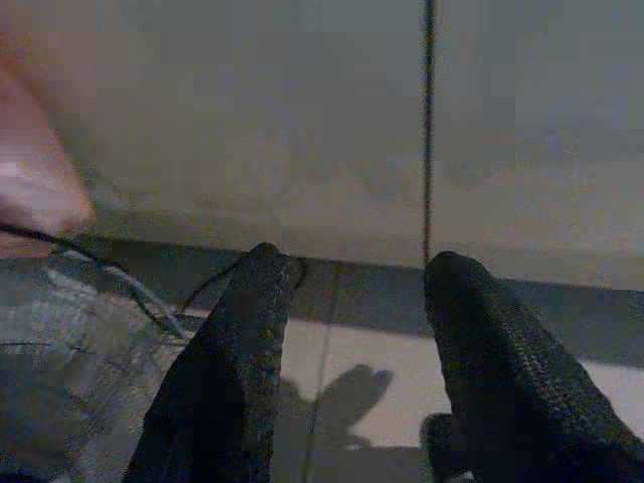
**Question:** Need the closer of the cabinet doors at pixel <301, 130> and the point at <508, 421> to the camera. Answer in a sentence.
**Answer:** The point at <508, 421> is nearer.

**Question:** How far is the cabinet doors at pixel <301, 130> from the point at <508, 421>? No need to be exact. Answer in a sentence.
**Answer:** My estimate is 26 centimetres.

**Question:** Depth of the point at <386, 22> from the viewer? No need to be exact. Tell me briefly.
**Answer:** Close to 19 centimetres.

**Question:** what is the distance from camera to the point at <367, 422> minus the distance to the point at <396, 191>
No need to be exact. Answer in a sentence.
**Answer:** The point at <367, 422> sits 24 centimetres further back.

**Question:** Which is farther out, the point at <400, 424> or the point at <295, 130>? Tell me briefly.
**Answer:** Looks like the point at <400, 424>.

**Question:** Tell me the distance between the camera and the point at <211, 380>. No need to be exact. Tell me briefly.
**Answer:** Somewhere near 6 centimetres.

